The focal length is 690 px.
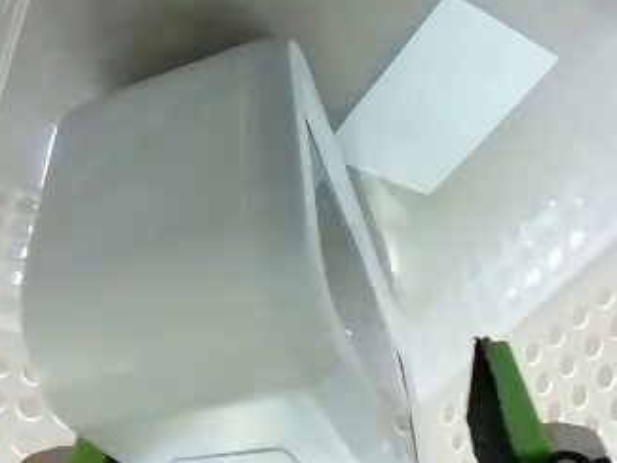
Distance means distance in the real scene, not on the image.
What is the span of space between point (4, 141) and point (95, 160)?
0.053 metres

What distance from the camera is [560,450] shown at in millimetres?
107

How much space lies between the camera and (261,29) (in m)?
0.133

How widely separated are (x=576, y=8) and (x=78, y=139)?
107 millimetres

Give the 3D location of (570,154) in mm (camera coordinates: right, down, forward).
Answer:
(71, -20, 176)

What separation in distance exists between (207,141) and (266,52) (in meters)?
0.023

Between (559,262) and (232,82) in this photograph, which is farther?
(559,262)

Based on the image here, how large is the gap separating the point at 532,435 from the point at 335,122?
0.265 ft

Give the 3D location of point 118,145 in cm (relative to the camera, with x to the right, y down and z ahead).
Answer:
(-3.0, -1.4, 10.7)

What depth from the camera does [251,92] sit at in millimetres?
106

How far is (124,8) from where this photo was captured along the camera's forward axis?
0.409 feet

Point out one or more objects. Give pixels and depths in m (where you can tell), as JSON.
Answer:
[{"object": "white label", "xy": [445, 92], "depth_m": 0.151}, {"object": "small white box", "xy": [200, 262]}]

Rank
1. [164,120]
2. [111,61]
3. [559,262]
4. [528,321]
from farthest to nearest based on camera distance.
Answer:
[528,321] > [559,262] > [111,61] > [164,120]

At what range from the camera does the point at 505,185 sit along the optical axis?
0.595ft

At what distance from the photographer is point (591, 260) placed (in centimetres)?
21.8

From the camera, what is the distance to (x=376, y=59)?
0.143 meters

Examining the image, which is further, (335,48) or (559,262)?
(559,262)

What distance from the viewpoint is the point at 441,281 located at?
0.698ft
